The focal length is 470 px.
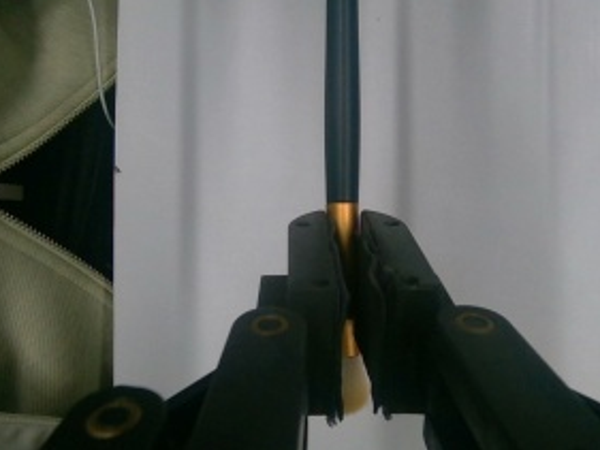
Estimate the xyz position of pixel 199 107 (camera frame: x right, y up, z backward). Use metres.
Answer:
(-0.050, 0.058, -0.229)

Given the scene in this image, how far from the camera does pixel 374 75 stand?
22.9 centimetres

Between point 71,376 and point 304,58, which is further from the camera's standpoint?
point 71,376

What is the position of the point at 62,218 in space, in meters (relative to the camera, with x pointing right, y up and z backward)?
(-0.132, 0.004, -0.258)

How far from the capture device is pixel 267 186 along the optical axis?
0.230m

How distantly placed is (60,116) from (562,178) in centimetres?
26.4

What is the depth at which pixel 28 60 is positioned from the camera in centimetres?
25.9

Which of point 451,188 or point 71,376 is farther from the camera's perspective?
point 71,376

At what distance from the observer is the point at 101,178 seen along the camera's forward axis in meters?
0.263

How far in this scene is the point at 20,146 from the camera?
236 millimetres

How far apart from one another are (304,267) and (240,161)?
0.156 meters

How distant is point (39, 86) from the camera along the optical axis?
255 millimetres

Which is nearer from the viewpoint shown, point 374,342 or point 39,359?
point 374,342

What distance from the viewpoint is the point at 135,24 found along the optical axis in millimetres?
228

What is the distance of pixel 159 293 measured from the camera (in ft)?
0.755

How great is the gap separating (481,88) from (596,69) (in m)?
0.060

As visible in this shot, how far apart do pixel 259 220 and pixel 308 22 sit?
0.101 m
